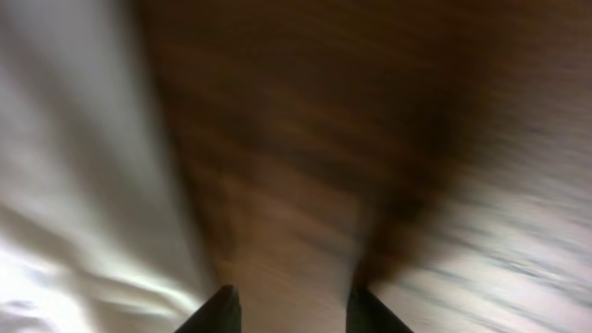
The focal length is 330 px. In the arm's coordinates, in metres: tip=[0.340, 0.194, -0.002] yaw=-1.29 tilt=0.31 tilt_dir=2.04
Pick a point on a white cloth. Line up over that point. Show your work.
White cloth: pixel (91, 279)
Going straight down, the gripper lands at: (301, 279)
Offset right in the picture ≈ -0.092 m
Offset up in the picture ≈ -0.028 m
Picture right, in the arm's axes = (cos(yaw), sin(yaw)) = (cos(-1.29), sin(-1.29)) = (0.277, -0.961)
Picture up, in the arm's axes = (-sin(yaw), cos(yaw)) = (0.961, 0.277)
Move = offset right × picture right + offset up × picture up = -0.092 × (0.277, -0.961) + (-0.028) × (0.961, 0.277) = (-0.052, 0.081) m
Target = tip + move = (0.340, 0.194) + (-0.052, 0.081) = (0.288, 0.275) m
Distance to move = √((-0.052)² + 0.081²) = 0.096 m
Lined up already (within 0.02 m)? 0.096 ≥ 0.02, so no
